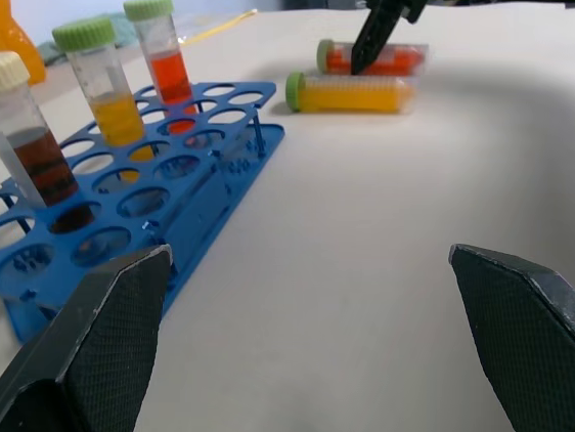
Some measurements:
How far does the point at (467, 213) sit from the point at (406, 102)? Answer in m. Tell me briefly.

The distance from the point at (406, 102) to the point at (467, 213) is 0.151 m.

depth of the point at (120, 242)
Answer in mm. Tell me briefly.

The z-distance from the camera to the point at (120, 242) is 195 mm.

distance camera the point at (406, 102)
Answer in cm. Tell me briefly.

The depth of the point at (406, 102) is 35.0 cm.

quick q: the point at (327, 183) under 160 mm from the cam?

no

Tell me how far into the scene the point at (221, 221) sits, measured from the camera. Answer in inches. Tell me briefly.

From where the picture was taken, the point at (221, 221) is about 10.0 in away.

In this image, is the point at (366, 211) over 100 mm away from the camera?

yes

